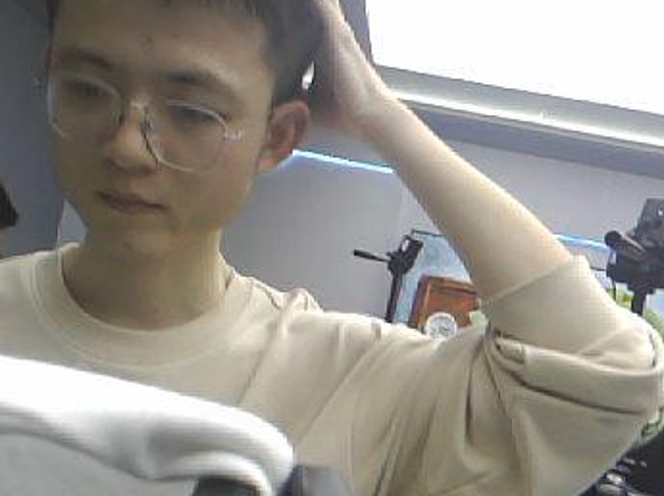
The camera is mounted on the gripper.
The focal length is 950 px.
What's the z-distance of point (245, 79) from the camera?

around 596 mm

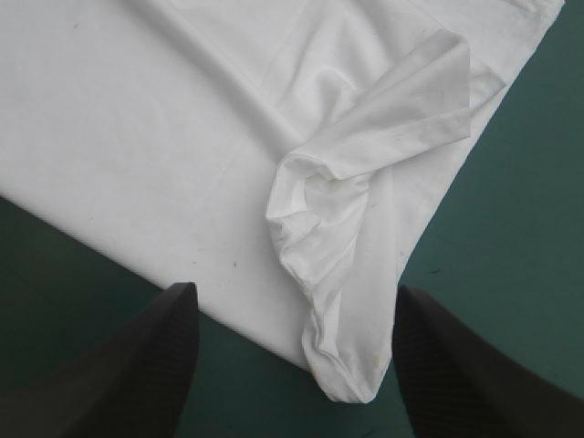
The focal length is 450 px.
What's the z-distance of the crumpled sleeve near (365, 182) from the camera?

around 297 mm

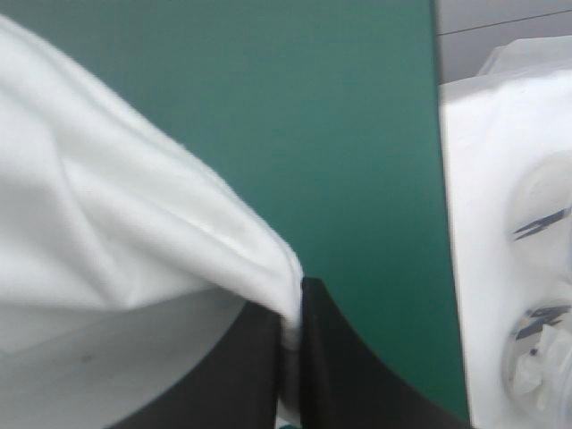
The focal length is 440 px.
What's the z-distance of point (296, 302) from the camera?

around 104 mm

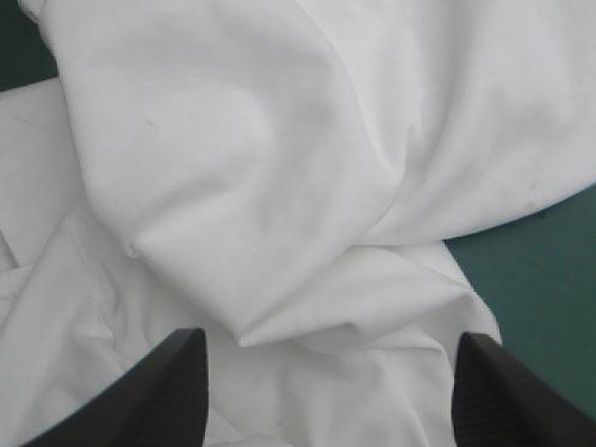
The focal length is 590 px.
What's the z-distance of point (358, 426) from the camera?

around 222 mm

